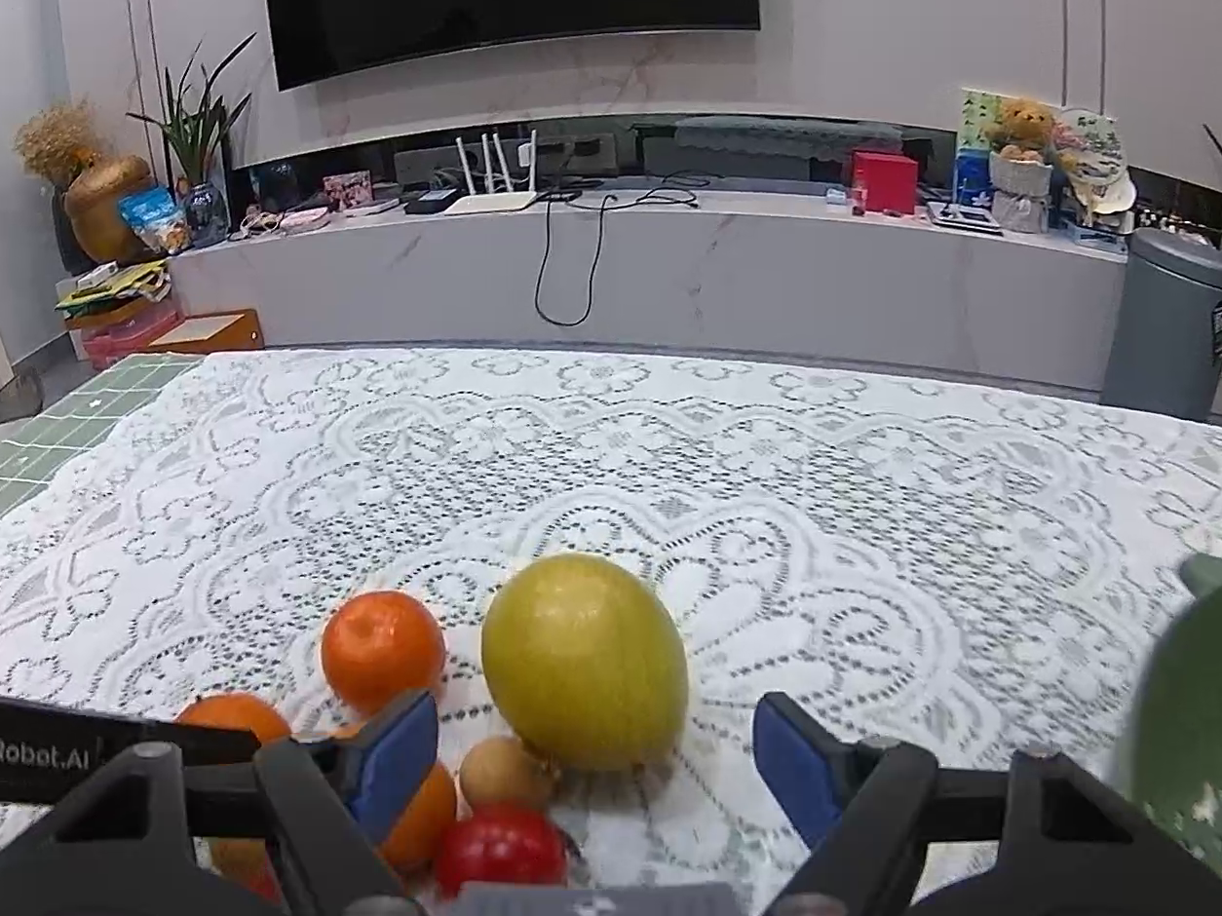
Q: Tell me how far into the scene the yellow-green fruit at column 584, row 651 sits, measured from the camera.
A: Maybe 19.6 centimetres.
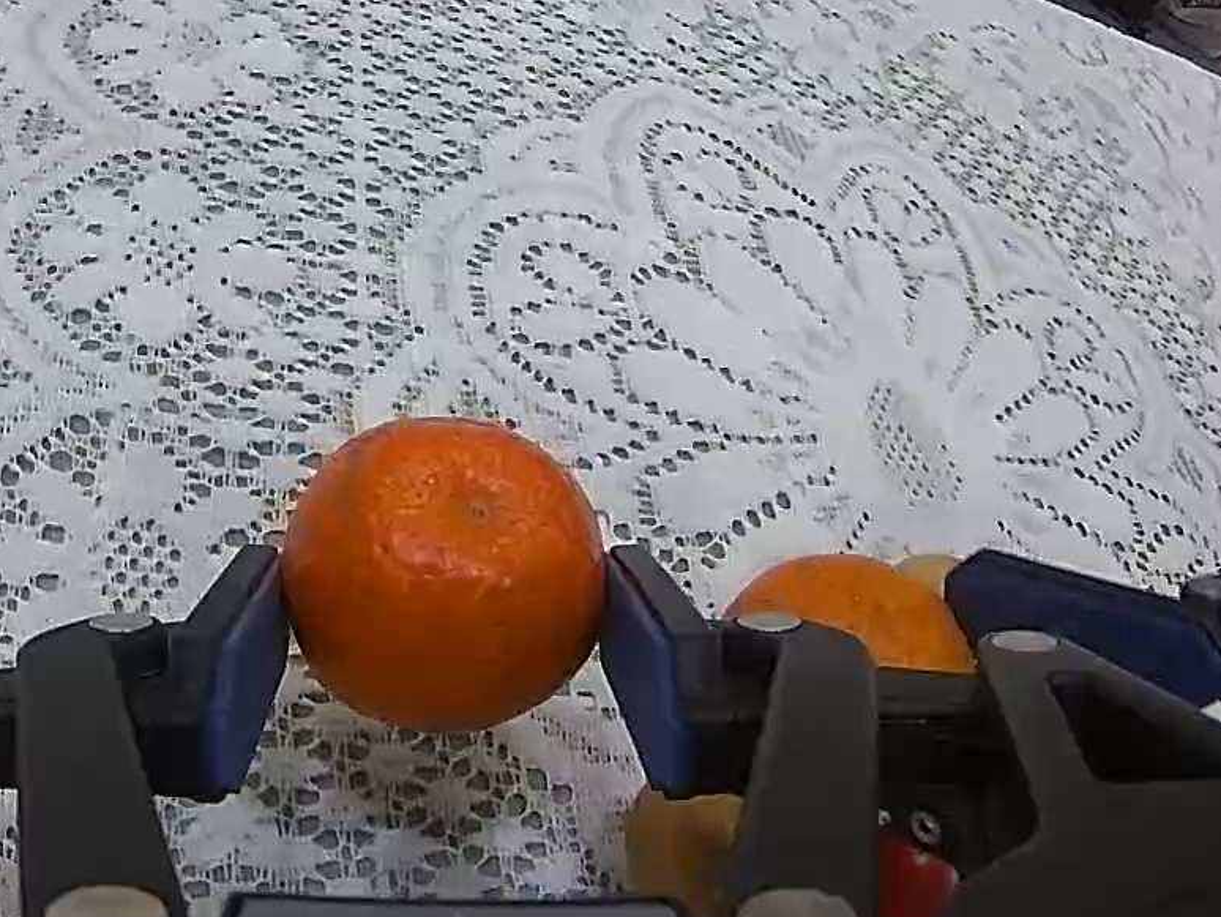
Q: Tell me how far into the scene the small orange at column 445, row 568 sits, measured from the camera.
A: Maybe 13.4 centimetres.
